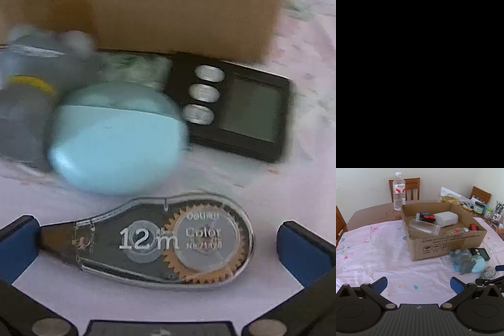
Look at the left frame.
What's the minimum gripper opening that fits around the black digital timer at pixel (236, 108) in centimeters? Number only.

6.5

Let's figure out how wide the light blue oval case at pixel (118, 144) is. Report lengths in centimeters. Number only.

5.8

If I'm looking through this camera, how far away is the grey plush toy at pixel (29, 99) in centimeters? Number only.

14.7

Which one is more distant from the lens: the black digital timer at pixel (236, 108) or the light blue oval case at pixel (118, 144)?

black digital timer

